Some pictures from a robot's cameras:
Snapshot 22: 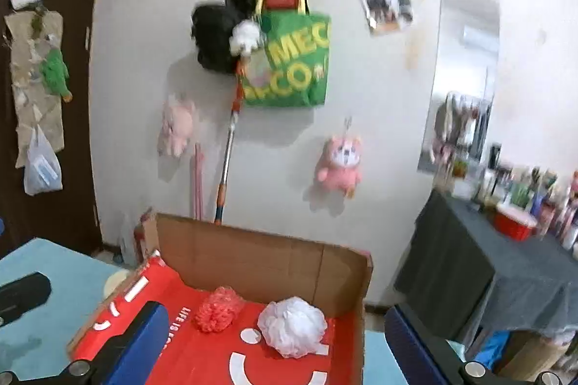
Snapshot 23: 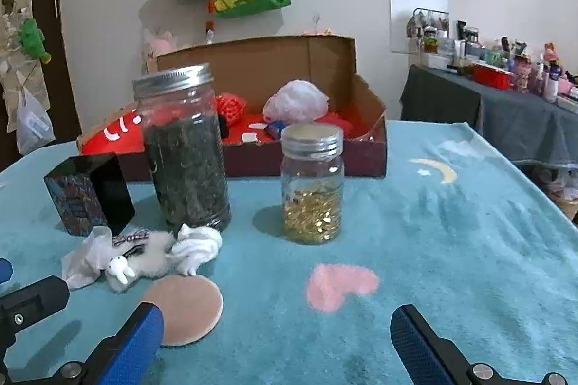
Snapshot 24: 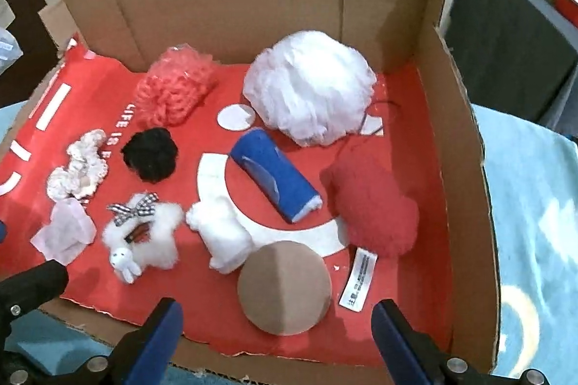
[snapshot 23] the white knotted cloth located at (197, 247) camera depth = 18 cm
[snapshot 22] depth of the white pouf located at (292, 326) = 39 cm
